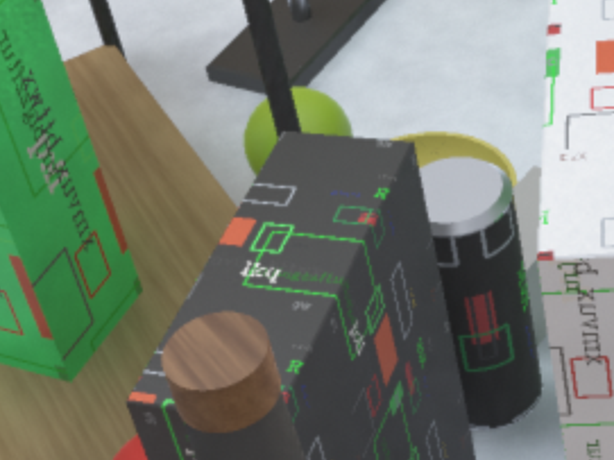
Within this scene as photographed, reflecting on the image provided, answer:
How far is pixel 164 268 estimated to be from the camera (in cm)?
94.8

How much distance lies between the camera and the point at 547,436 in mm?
827

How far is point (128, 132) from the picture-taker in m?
1.050

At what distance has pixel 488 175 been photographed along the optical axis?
771 mm

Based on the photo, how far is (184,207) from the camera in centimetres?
98.5

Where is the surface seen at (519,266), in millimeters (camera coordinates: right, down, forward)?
(97, 16, 785)

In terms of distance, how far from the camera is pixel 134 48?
115.0 centimetres

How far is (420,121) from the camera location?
3.384 feet

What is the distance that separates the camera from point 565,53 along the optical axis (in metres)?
0.583

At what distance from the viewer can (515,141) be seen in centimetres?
100.0
